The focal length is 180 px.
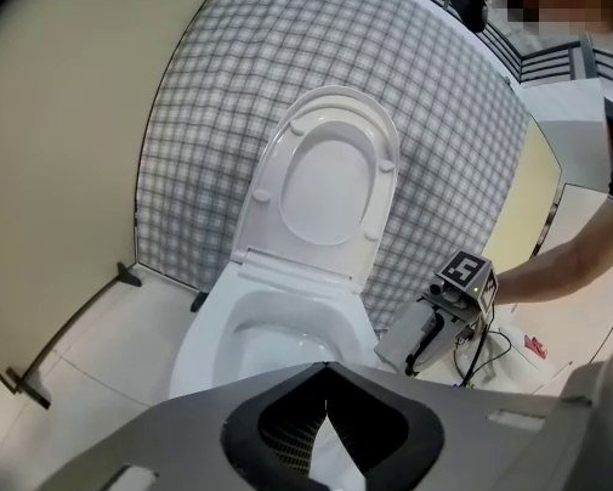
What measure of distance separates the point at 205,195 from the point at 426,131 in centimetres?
97.4

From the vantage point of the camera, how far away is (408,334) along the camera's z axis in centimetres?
20.5

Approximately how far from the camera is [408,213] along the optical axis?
0.758 metres

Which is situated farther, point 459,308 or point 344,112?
point 344,112

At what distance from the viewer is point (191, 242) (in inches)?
30.65

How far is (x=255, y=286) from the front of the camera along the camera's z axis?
40.9 centimetres

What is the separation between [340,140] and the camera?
0.486m

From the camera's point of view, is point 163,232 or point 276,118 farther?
point 163,232

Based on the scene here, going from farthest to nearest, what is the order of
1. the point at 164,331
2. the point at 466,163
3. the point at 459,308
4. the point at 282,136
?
the point at 466,163 > the point at 164,331 > the point at 282,136 > the point at 459,308

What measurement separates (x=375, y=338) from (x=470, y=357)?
3.909 feet

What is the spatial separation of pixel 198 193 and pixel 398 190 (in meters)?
0.847

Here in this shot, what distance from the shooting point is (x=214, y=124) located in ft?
2.135

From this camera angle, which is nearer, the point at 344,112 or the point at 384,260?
the point at 344,112

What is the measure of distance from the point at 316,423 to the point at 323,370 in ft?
0.119

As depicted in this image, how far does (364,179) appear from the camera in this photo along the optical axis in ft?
1.643

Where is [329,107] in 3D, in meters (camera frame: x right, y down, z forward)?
(0.054, -0.356, 0.417)

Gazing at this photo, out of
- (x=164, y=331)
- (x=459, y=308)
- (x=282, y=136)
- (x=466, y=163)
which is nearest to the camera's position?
(x=459, y=308)

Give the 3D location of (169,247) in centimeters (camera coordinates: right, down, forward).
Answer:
(-67.9, -0.5, 80.3)

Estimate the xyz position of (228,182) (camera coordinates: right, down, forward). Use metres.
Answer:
(-0.315, -0.257, 0.712)

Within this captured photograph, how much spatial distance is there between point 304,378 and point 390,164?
0.512m

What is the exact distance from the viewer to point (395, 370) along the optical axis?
18.6 centimetres

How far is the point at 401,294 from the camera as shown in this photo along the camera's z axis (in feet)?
2.986

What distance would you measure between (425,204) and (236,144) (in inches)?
33.51
